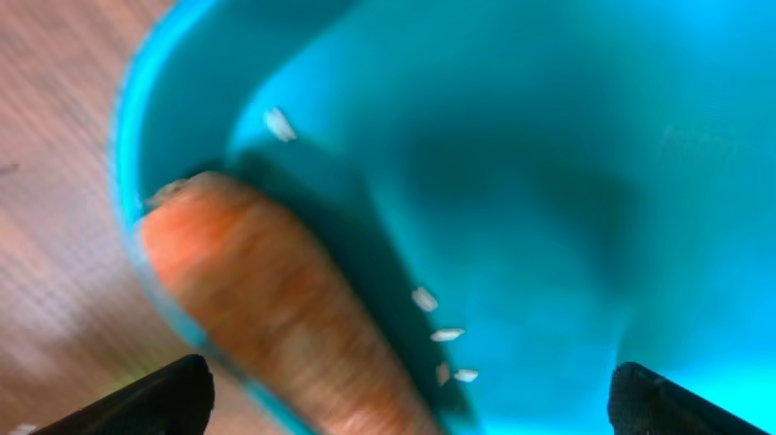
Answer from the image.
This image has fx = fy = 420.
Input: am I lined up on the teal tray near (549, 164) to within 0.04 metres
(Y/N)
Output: N.
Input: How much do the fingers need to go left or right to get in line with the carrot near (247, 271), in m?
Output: Left: 0.027 metres.
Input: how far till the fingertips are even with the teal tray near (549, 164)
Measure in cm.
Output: 0.8 centimetres.
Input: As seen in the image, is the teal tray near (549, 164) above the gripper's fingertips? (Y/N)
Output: Y.
